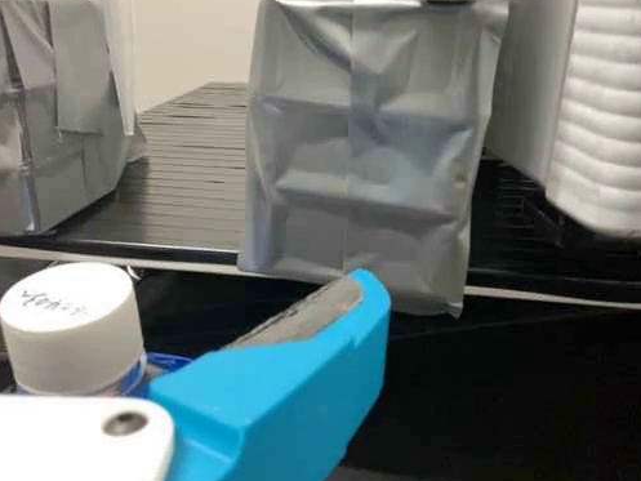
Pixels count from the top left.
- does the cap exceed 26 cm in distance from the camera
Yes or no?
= No
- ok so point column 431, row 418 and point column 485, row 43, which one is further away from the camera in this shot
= point column 431, row 418
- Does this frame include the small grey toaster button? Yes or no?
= No
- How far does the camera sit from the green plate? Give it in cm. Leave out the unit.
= No green plate in view
